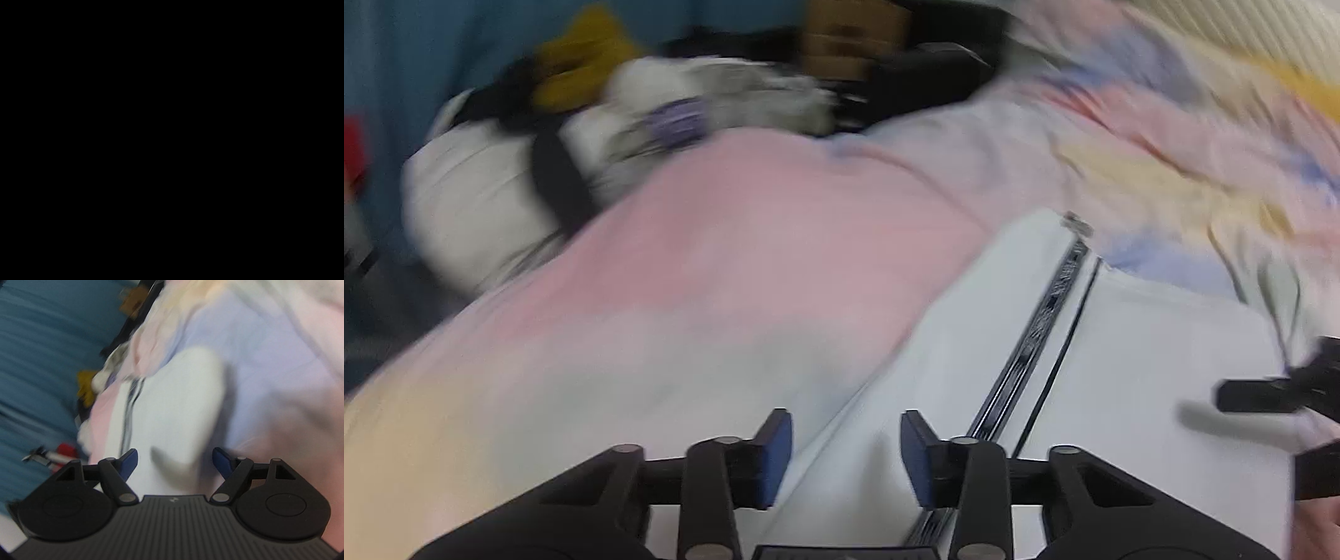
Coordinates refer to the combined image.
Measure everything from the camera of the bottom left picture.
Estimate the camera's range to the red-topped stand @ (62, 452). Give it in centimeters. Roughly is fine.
Roughly 121 centimeters.
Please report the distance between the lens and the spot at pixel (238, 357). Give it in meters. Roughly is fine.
Depth: 0.16 meters.
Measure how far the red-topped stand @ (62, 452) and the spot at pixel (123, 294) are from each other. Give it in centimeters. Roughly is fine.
Roughly 164 centimeters.
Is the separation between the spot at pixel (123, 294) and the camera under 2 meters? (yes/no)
yes
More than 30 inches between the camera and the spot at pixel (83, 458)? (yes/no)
yes
